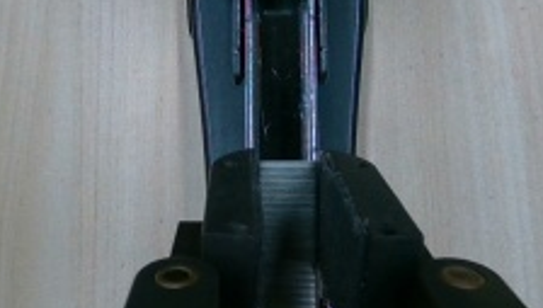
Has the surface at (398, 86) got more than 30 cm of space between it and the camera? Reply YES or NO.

NO.

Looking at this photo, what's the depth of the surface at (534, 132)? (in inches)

About 6 in.

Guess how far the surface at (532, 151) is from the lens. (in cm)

About 16 cm.

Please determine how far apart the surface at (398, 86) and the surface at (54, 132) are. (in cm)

About 11 cm.

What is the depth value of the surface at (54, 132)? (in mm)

About 163 mm.

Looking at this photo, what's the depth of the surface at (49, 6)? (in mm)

About 169 mm.

